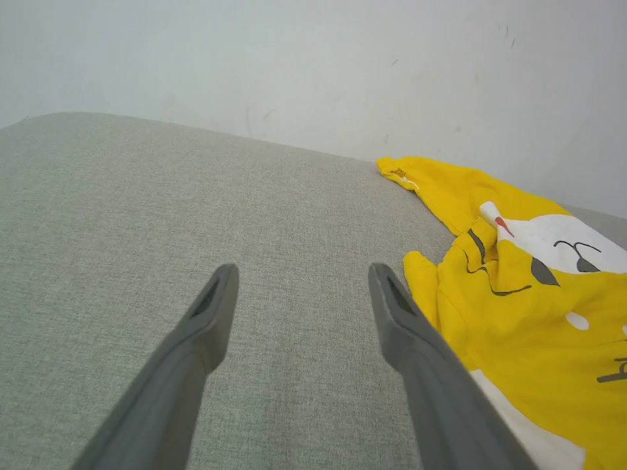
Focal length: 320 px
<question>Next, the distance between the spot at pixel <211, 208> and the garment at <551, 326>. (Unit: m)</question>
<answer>around 0.280 meters</answer>
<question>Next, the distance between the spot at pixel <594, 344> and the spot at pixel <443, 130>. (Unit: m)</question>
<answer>around 0.465 meters</answer>
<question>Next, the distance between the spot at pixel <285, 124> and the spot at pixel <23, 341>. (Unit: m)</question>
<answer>around 0.514 meters</answer>
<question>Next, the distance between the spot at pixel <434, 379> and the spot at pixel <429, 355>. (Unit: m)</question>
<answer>around 0.006 meters</answer>
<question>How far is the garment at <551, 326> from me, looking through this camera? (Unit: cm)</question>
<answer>around 23.4 centimeters</answer>
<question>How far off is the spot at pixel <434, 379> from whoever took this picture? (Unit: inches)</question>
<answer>around 2.6 inches</answer>
